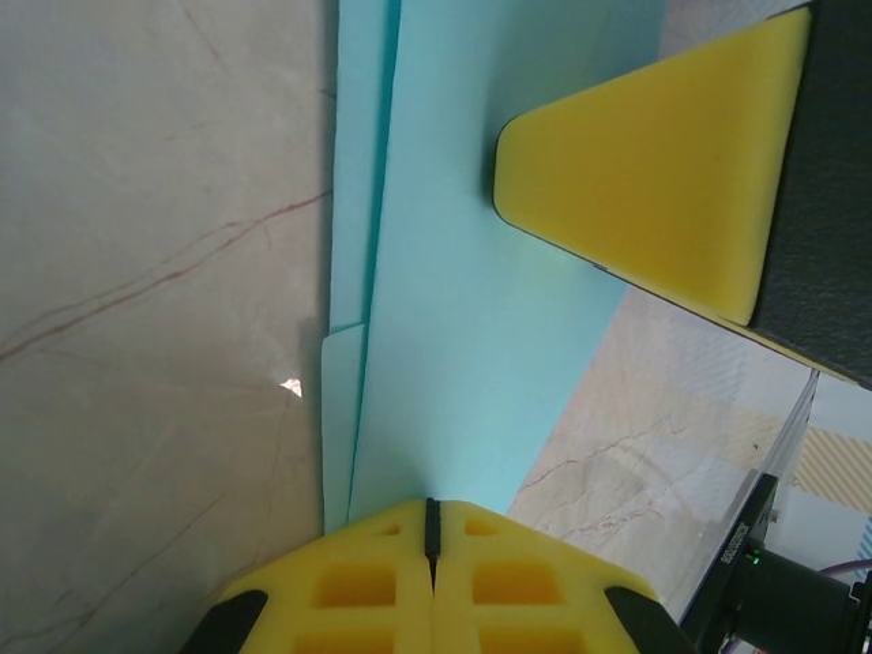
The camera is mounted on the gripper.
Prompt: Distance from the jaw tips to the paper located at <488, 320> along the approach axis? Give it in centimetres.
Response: 1.9 centimeters

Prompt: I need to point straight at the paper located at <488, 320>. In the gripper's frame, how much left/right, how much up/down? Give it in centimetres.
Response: right: 1.0 centimeters / up: 3.2 centimeters

